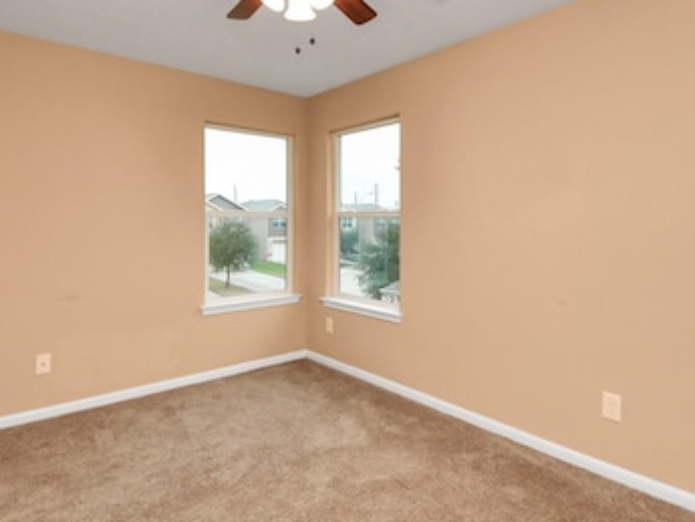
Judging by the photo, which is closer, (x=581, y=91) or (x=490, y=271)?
(x=581, y=91)

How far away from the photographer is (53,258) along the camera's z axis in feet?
10.3

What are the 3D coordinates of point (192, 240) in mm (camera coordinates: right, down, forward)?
(-1218, -174, 3772)

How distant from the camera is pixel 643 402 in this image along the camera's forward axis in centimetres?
244

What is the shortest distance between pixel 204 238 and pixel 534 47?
269 cm

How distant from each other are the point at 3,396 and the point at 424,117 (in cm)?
325

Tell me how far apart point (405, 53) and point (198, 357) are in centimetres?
276

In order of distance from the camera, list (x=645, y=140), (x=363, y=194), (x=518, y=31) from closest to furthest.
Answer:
(x=645, y=140), (x=518, y=31), (x=363, y=194)

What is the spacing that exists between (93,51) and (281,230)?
2.03m

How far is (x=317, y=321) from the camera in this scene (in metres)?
4.45

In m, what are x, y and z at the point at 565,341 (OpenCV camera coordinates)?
(1.18, 0.43, 2.71)

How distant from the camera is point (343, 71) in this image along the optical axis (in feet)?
12.0

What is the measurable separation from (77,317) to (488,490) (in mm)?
2725

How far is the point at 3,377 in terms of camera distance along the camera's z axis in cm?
302

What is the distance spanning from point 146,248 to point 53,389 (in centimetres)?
108

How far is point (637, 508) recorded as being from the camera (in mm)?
2314

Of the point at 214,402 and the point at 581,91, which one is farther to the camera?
the point at 214,402

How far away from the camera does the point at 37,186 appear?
9.95ft

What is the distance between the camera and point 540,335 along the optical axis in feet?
9.24

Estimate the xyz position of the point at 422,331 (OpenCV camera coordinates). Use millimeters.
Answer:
(524, 483, 3511)

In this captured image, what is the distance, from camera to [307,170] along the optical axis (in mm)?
4429

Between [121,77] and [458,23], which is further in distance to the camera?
[121,77]

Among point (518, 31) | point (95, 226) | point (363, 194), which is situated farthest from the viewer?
point (363, 194)
